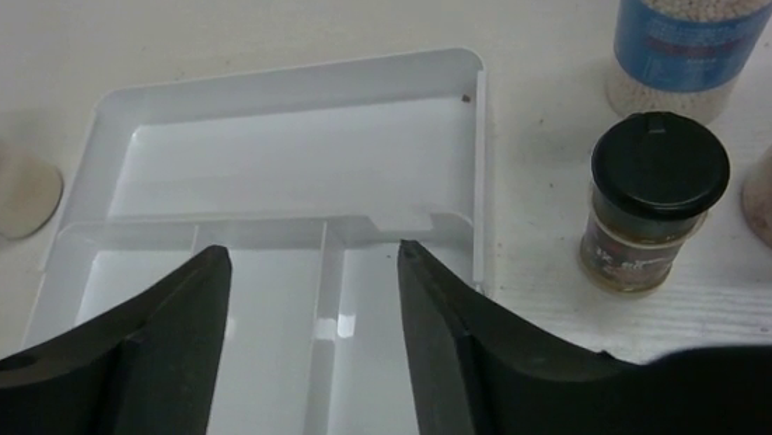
left or right of the gripper, the black-capped jar?
right

